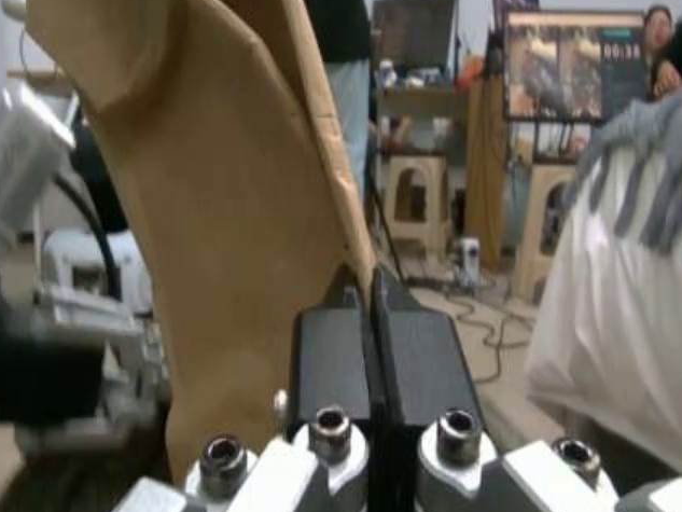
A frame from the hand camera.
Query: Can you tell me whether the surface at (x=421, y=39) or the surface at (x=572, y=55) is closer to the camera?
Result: It looks like the surface at (x=572, y=55) is nearer.
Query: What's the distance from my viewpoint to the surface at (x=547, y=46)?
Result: 6.2ft or so.
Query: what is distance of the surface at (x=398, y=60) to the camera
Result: 8.7ft, roughly.
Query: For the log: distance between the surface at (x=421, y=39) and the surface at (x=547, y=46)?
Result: I get 2.8ft.
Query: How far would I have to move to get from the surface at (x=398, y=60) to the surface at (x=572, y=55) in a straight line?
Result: I'd say 3.1ft.
